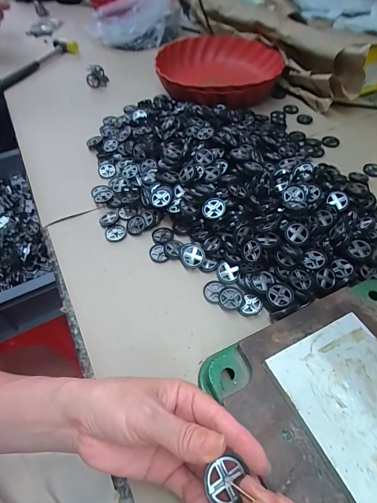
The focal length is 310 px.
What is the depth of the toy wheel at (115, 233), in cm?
40.1
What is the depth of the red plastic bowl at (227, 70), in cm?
63.1
